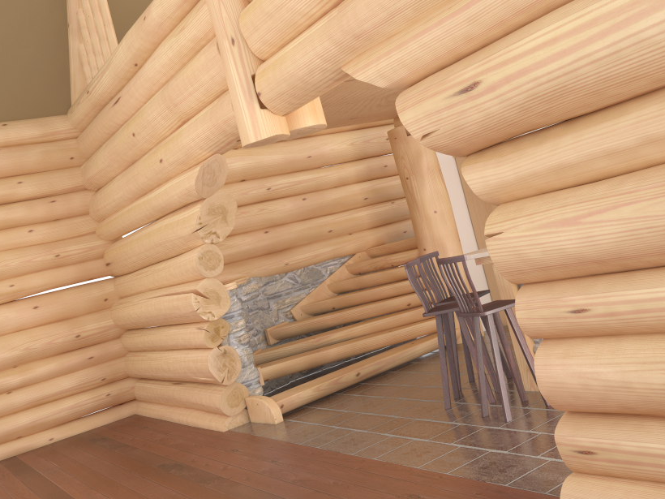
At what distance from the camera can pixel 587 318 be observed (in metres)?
3.55

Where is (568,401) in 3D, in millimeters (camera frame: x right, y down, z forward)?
(1211, 780, 3765)

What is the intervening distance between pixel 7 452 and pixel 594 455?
7977 millimetres

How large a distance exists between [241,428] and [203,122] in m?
3.23

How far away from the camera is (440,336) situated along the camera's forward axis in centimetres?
635

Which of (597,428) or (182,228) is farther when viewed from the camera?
(182,228)

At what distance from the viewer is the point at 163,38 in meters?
7.25

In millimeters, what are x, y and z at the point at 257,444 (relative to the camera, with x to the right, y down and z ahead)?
(-706, 1828, 6757)

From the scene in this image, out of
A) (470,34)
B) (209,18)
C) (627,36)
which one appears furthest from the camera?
(209,18)

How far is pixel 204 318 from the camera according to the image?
7607 millimetres

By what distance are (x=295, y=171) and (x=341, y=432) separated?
450 cm

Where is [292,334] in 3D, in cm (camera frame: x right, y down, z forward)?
(-53, 111, 939)

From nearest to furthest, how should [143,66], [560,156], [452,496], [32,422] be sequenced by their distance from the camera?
[560,156], [452,496], [143,66], [32,422]

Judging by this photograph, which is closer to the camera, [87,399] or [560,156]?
[560,156]

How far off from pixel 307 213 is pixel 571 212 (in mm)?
6640

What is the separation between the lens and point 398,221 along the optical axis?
10845 mm

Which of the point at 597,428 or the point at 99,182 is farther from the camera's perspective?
the point at 99,182

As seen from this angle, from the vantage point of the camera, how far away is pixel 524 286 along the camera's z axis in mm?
3977

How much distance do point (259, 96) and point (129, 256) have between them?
14.3ft

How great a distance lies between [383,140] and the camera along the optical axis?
10.7 metres

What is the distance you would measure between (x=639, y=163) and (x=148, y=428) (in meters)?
7.13

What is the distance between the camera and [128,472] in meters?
6.89

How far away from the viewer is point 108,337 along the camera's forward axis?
1008cm
